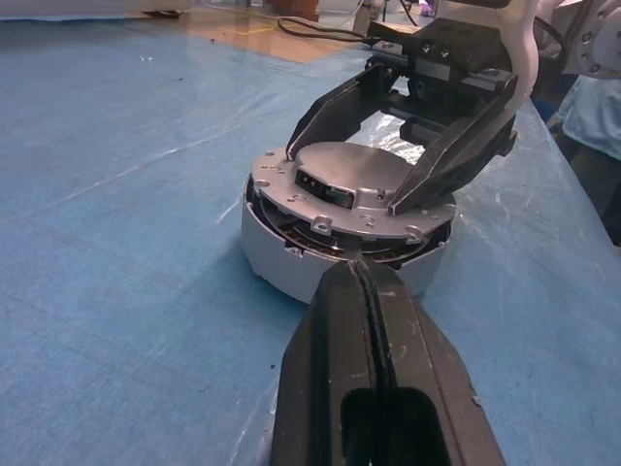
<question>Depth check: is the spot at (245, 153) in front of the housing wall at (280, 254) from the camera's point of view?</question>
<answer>No.</answer>
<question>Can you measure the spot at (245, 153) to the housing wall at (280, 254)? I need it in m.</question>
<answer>0.152 metres.</answer>
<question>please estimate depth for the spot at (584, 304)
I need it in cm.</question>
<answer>20.1 centimetres.</answer>
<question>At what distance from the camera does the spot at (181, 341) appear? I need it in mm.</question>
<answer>140 millimetres.</answer>
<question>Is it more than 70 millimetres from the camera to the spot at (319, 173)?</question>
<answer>Yes.</answer>
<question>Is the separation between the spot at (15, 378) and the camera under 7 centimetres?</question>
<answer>No.</answer>
